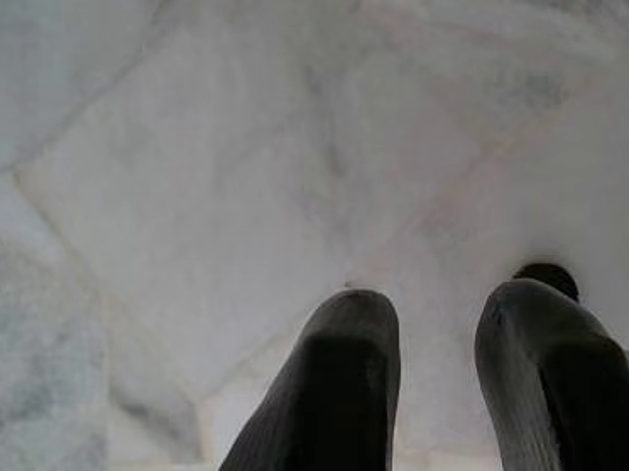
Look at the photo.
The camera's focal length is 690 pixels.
Looking through the camera, the pale stone floor at column 100, row 115 is about 757 millimeters away.
From where the picture was taken, the point at column 19, row 191 is about 775 millimeters away.
Depth-wise, of the point at column 372, row 306 and the point at column 273, row 27, the nearer is the point at column 372, row 306.
